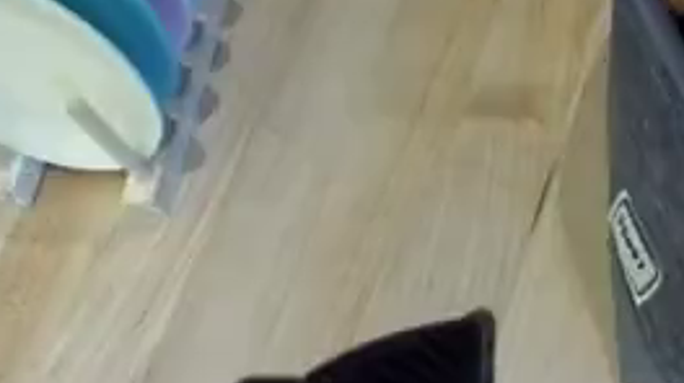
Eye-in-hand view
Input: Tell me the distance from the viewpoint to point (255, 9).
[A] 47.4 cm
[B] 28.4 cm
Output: [A]
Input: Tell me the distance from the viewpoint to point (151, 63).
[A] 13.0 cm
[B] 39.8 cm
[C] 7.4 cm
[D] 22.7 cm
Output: [B]
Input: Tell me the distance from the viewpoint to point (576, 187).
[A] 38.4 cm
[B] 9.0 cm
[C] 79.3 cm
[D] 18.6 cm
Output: [A]
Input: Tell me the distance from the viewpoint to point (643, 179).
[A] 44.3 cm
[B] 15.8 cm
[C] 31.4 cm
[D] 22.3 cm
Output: [C]
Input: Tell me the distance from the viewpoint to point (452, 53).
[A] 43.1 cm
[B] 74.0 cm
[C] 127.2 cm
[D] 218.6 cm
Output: [A]
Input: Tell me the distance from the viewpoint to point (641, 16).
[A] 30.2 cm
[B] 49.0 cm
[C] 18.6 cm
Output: [A]
